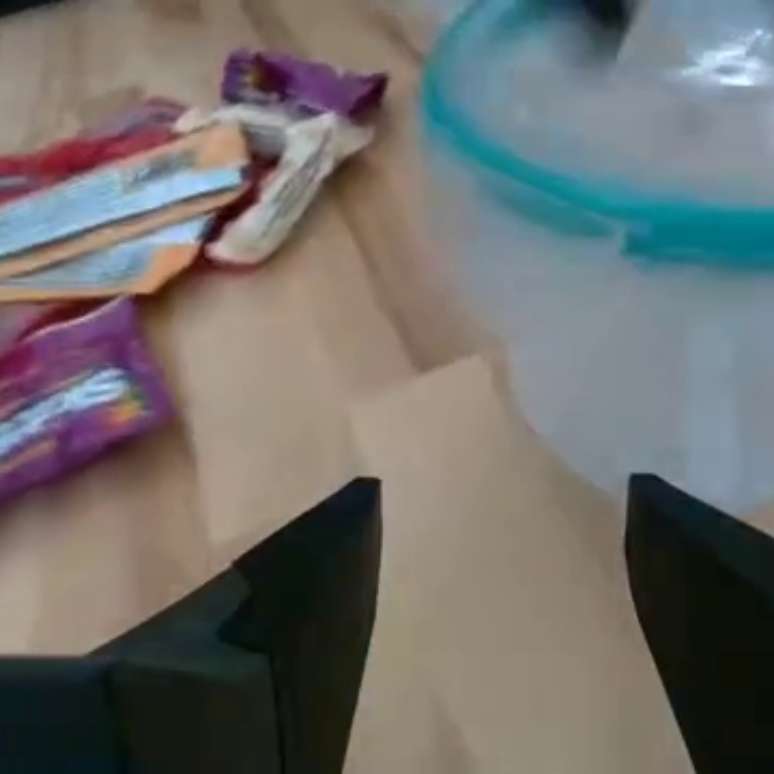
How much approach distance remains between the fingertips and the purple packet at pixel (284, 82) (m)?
0.226 m

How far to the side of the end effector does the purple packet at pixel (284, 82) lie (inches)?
3.1 in left

